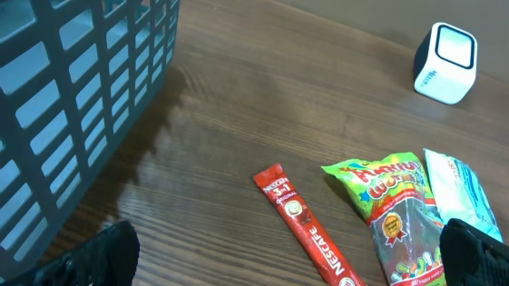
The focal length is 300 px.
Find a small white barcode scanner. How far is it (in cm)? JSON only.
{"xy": [446, 54], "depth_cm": 49.6}
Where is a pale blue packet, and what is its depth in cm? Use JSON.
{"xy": [463, 203], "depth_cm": 33.5}
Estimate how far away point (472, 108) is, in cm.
53.6
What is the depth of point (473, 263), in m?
0.077
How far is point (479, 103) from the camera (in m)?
0.556
